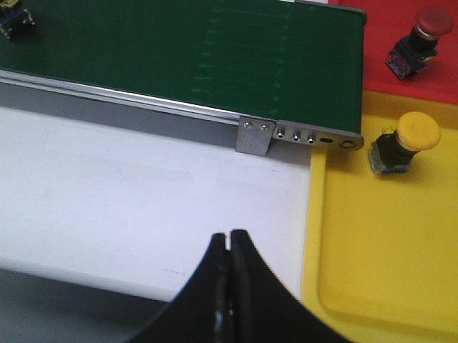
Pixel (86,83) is 7.1 centimetres above the table.
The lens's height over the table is 34.0 centimetres.
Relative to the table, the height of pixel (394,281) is 0.0 centimetres.
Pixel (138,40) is 7.1 centimetres above the table.
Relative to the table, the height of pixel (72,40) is 7.1 centimetres.
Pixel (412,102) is 2.7 centimetres above the table.
